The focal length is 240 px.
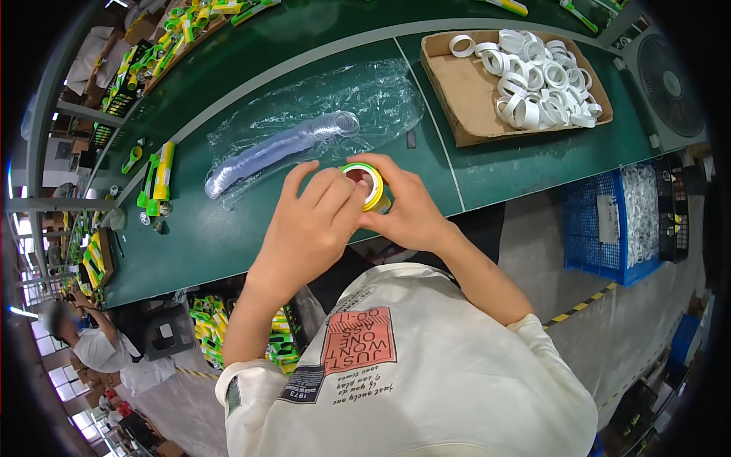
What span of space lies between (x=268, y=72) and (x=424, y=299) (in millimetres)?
584

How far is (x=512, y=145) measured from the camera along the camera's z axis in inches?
13.76

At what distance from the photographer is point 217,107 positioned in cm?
44.6

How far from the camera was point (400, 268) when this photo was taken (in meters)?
0.548

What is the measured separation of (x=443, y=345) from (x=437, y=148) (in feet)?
1.019

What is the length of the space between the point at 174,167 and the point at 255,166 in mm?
347

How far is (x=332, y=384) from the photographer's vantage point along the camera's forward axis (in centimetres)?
22.3

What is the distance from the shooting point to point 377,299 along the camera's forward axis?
0.406 m

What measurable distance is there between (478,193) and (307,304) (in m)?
1.071

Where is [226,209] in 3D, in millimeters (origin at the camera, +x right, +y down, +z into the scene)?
(-297, -54, 443)

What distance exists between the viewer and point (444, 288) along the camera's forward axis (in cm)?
38.3

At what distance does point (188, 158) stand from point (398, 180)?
1.849 ft

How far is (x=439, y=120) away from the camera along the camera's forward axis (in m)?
0.370

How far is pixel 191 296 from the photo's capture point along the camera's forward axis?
1302 millimetres

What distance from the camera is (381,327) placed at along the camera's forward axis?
0.317 m

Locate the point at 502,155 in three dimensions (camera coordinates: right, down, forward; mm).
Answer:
(252, -145, 357)

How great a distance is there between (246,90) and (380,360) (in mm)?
608

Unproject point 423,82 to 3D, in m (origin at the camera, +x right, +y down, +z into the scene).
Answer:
(0.113, -0.289, 0.369)
